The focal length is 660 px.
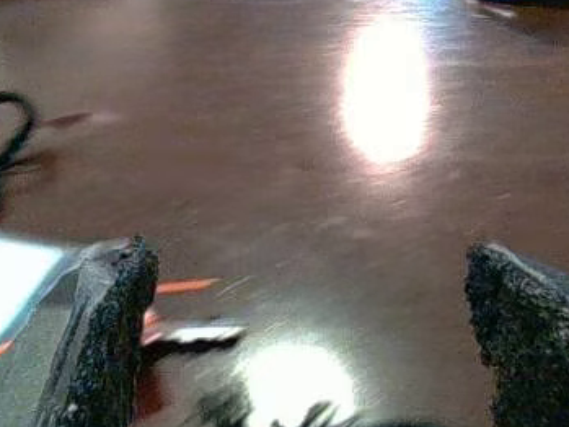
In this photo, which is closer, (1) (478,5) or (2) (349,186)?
(2) (349,186)

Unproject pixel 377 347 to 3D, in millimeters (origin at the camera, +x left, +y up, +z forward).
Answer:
(-24, -35, 178)

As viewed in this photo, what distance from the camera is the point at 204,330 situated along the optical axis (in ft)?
0.612

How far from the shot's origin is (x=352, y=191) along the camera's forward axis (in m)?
0.231

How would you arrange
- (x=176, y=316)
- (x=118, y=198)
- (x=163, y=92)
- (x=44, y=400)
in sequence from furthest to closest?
1. (x=163, y=92)
2. (x=118, y=198)
3. (x=176, y=316)
4. (x=44, y=400)

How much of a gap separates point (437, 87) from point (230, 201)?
0.345ft

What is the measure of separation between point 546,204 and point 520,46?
0.110 metres

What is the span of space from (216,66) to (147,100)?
3.9 cm

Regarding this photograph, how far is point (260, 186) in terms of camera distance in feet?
0.783

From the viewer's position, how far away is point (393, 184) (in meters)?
0.232

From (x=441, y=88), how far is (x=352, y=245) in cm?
9.9

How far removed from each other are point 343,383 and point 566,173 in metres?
0.115

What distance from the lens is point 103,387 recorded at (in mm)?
85

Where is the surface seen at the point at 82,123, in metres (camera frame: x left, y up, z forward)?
(0.087, 0.039, 0.280)

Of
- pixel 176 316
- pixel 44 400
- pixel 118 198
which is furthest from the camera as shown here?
pixel 118 198

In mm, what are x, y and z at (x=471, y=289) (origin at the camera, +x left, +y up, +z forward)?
(-32, -13, 116)

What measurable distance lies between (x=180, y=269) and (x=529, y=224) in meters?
0.110

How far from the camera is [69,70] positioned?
1.047 ft

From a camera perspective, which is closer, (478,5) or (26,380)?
(26,380)

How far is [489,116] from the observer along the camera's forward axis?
0.257m

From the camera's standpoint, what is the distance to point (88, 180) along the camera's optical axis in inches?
9.80

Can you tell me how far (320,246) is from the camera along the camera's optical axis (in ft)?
0.695

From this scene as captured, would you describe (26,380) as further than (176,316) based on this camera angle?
No
